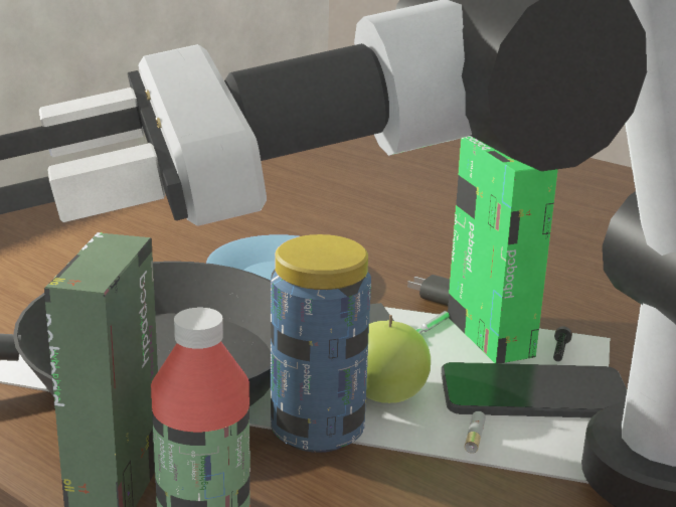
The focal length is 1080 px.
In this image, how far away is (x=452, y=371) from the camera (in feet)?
2.966

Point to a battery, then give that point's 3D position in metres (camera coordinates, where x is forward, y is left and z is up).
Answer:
(475, 432), at (0.818, -0.103, -0.135)

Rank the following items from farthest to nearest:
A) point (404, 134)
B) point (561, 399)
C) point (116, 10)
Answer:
1. point (116, 10)
2. point (561, 399)
3. point (404, 134)

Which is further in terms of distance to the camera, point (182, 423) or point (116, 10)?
point (116, 10)

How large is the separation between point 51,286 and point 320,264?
192 millimetres

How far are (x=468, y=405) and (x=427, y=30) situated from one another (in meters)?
0.428

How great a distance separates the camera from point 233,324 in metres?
0.978

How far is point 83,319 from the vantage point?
651 millimetres

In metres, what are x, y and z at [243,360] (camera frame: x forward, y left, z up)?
(0.919, 0.080, -0.091)

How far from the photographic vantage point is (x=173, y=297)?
0.996 meters

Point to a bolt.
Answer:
(561, 340)

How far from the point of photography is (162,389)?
66.7cm

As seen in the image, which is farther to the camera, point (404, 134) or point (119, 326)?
point (119, 326)

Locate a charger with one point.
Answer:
(432, 288)

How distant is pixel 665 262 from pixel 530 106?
0.242m

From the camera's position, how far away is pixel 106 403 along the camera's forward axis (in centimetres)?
67.3

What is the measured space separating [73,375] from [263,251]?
0.458 m

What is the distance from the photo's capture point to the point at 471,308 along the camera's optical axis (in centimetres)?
96.3

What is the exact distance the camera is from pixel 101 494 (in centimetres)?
70.3

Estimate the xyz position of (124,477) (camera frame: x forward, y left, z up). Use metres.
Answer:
(0.709, 0.141, -0.148)
